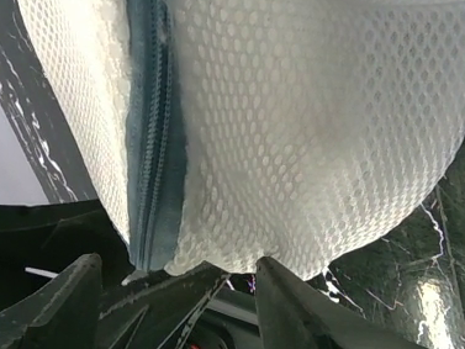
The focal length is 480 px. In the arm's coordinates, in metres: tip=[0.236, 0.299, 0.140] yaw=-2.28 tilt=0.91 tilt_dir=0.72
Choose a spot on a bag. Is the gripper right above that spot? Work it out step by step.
Bag: at (265, 70)
Going straight down, the gripper lands at: (410, 121)
Error right in the image ≈ 0.000 m
Error up in the image ≈ 0.055 m
Image right, in the arm's axes = (cos(yaw), sin(yaw)) = (cos(-2.28), sin(-2.28)) = (-0.651, -0.759)
Image up, in the arm's axes = (-sin(yaw), cos(yaw)) = (0.759, -0.651)
Move = error right × image right + error up × image up = 0.000 × (-0.651, -0.759) + 0.055 × (0.759, -0.651) = (0.042, -0.036) m
Goal = tip + move = (0.236, 0.299) + (0.042, -0.036) = (0.278, 0.263) m
Distance to move = √(0.042² + (-0.036)²) = 0.055 m
Lined up (within 0.02 m)? 0.055 ≥ 0.02, so no
